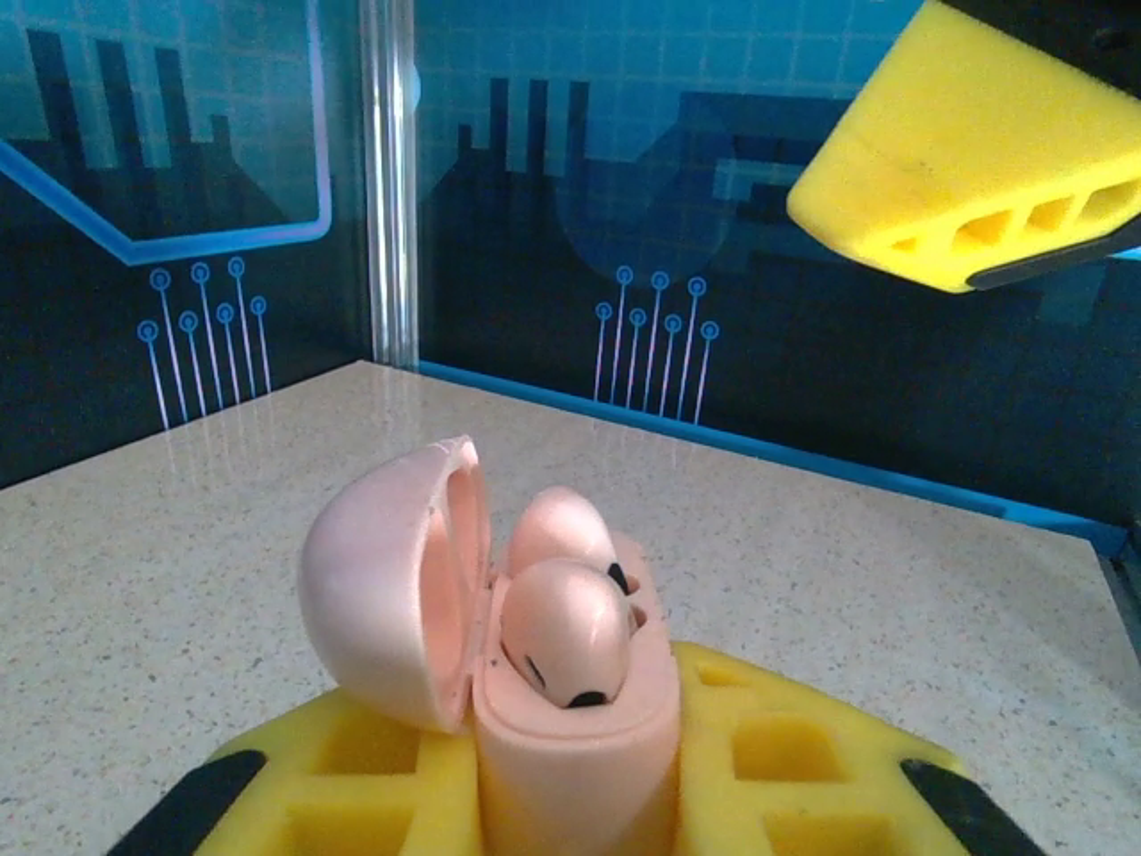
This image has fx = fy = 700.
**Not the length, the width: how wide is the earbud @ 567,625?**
0.013 m

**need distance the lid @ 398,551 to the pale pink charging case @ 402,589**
0.004 m

